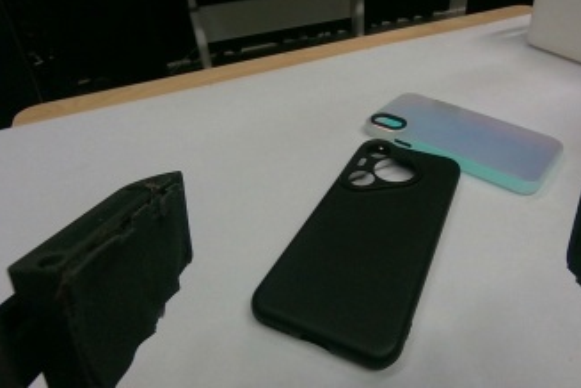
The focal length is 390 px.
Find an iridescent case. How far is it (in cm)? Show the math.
Location: (507, 153)
Opposite edges: (382, 108), (547, 170)
Size in the image = √((547 − 382)² + (170 − 108)²) = 176 px
Actual size ≈ 14.2 cm
Distance = focal length × actual size ÷ size in the image = 390 × 14.2 ÷ 176 = 31.5 cm
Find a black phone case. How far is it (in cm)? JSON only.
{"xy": [338, 291], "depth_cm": 19.3}
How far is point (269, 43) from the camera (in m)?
2.159
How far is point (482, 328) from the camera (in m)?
0.186
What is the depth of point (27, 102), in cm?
117.5
